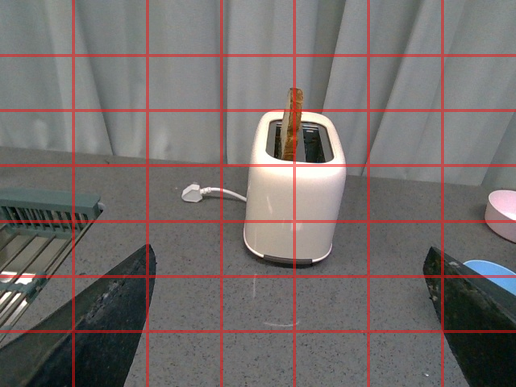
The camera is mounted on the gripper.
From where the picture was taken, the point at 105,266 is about 0.463 meters away.
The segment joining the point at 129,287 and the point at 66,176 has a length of 0.694 meters.
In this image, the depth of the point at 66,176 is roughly 0.666 meters.
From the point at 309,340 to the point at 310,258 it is 0.117 meters.
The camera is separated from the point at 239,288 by 0.440 meters.
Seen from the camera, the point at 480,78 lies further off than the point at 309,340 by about 0.202 meters.
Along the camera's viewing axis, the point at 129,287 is 0.081 meters out.
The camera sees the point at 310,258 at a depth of 0.464 meters.
